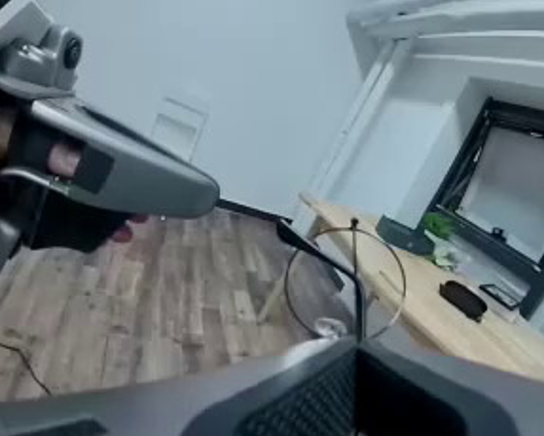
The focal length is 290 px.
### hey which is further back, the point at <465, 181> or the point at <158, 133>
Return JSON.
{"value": "point at <158, 133>"}

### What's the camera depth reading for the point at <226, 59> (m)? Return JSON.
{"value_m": 2.1}

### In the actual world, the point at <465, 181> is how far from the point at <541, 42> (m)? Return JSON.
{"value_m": 1.1}

